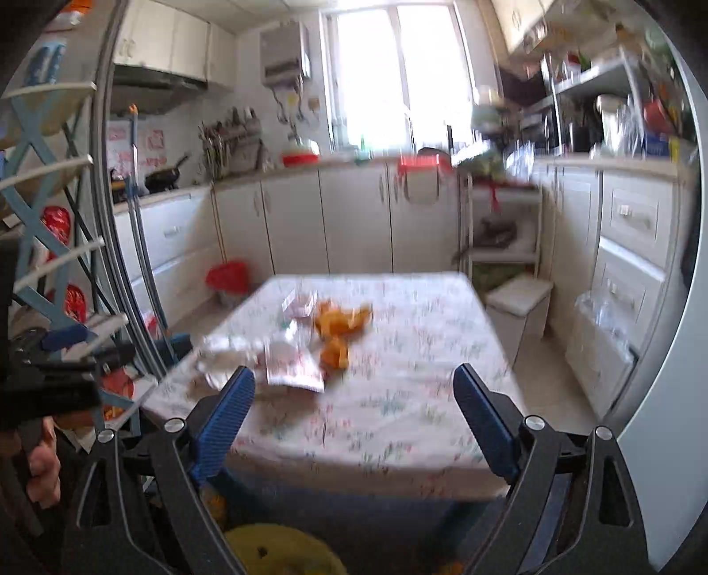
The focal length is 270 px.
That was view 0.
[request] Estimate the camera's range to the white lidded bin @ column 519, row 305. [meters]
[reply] 0.80
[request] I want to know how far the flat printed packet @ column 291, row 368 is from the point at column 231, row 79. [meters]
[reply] 2.45
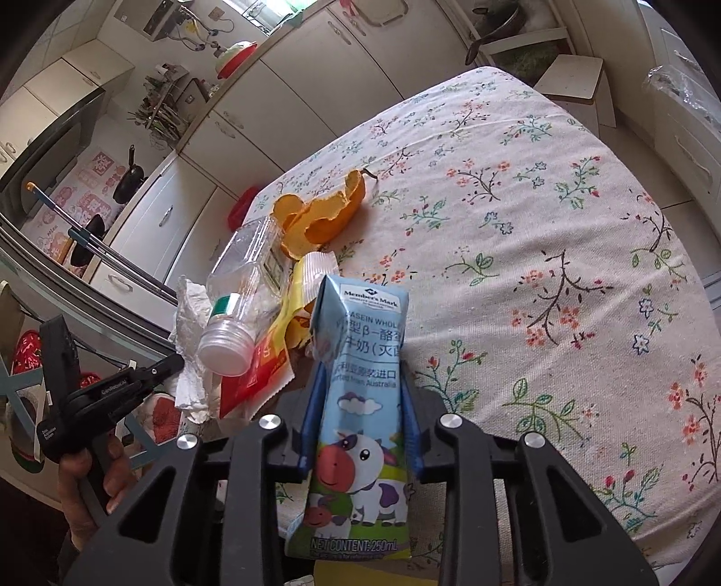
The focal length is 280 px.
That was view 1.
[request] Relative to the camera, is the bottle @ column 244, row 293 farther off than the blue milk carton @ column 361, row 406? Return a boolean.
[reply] true
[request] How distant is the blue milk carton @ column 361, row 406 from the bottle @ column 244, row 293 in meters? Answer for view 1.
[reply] 0.13
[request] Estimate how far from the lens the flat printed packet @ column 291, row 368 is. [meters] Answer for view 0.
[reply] 0.33
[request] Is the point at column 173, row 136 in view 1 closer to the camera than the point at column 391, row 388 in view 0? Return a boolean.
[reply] false
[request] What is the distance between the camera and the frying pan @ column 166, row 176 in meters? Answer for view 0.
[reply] 1.29
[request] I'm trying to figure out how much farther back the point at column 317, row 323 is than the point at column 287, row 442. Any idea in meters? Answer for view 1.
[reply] 0.06
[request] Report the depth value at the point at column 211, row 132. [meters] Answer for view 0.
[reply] 1.72
